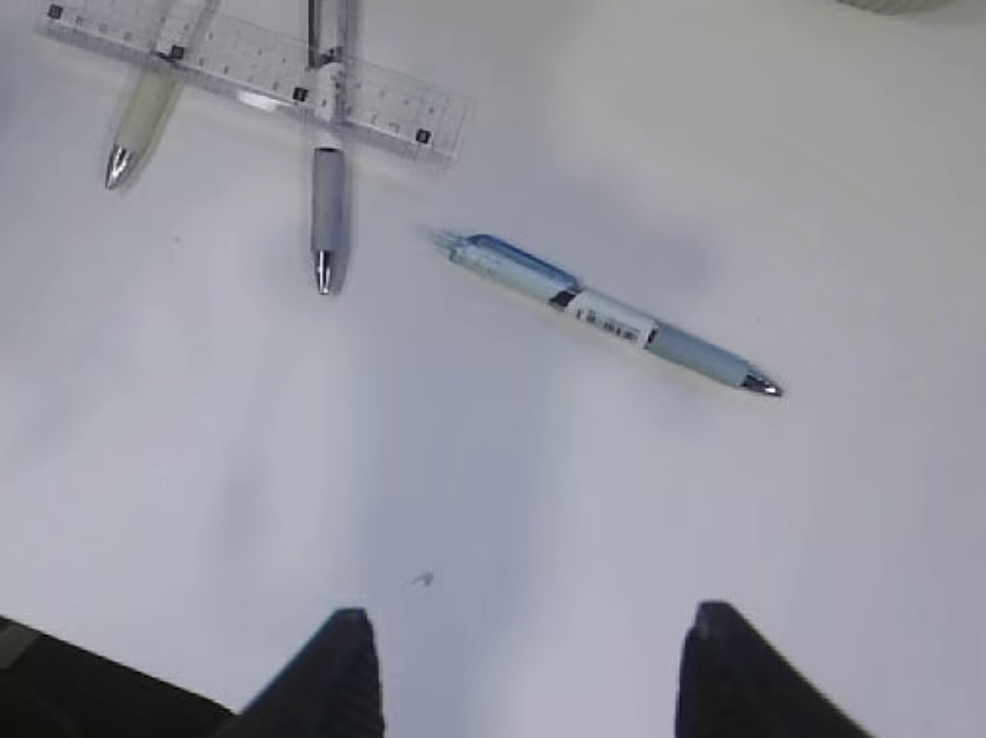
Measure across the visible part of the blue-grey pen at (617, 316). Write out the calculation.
Real size ~ 14.8 cm
Opposite edges: (438, 232), (782, 394)
Size in pixels = sqrt((782 - 438)**2 + (394 - 232)**2) = 380 px
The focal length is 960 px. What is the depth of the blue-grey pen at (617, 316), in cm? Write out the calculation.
Distance = focal length * real size / size in pixels = 960 * 14.8 / 380 = 37.4 cm
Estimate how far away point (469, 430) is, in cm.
37.2
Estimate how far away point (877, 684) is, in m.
0.365
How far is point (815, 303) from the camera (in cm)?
37.5
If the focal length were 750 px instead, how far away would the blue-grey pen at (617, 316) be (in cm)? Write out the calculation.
Distance = focal length * real size / size in pixels = 750 * 14.8 / 380 = 29.2 cm
